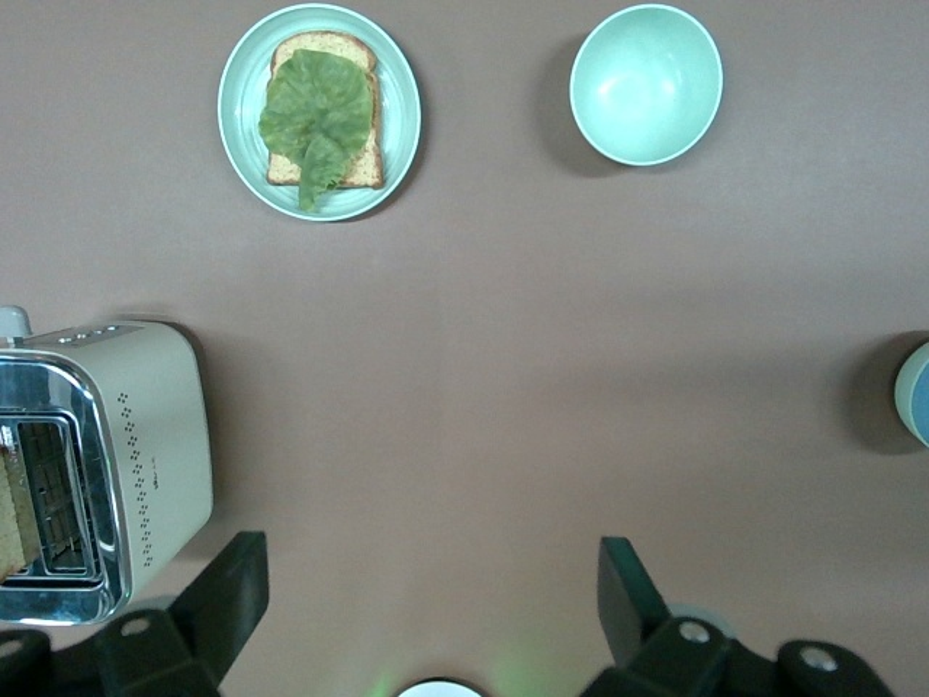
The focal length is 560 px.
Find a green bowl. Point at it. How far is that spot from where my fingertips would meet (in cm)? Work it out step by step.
Where the fingertips would meet: pixel (433, 567), depth ~ 16.4 cm
Green bowl: pixel (646, 73), depth ~ 53.7 cm
Forward = object depth - fingertip depth = 53.7 - 16.4 = 37.3 cm
Right of the fingertips ~ 18.1 cm
Down from the fingertips ~ -33.3 cm
Straight-line distance = sqrt(forward**2 + right**2 + down**2) = sqrt(37.3**2 + 18.1**2 + (-33.3)**2) = 53.2 cm
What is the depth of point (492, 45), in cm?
54.8
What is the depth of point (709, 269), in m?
0.58
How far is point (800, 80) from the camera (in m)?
0.54
